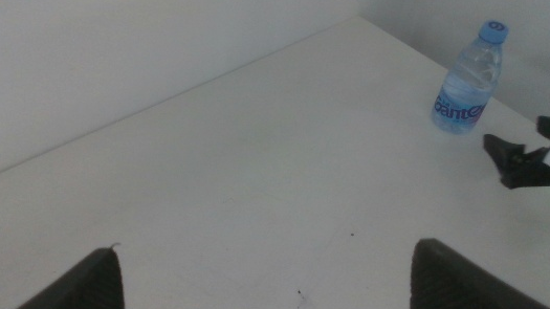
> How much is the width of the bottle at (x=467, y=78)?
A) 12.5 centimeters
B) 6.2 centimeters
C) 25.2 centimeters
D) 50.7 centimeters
B
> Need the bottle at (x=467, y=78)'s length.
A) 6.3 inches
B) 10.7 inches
A
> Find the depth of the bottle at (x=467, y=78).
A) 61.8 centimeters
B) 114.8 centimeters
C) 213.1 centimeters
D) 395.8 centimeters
A
